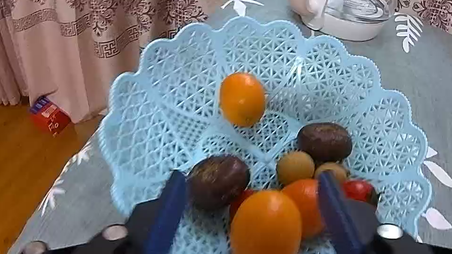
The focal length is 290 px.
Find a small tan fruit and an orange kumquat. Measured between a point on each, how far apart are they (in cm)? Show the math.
Small tan fruit: at (295, 167), depth ≈ 18.8 cm
Orange kumquat: at (243, 98), depth ≈ 21.2 cm
Offset across the image ≈ 5.7 cm
Depth offset = 21.2 - 18.8 = 2.4 cm
Total distance = √(offset across the image² + depth offset²) = √(5.7² + 2.4²) = 6.2 cm
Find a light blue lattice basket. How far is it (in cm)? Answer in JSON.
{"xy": [168, 96], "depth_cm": 21.0}
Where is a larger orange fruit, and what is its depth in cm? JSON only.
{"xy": [266, 231], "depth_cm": 12.8}
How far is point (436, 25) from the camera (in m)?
0.510
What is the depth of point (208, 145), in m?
0.215
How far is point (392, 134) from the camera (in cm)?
20.3
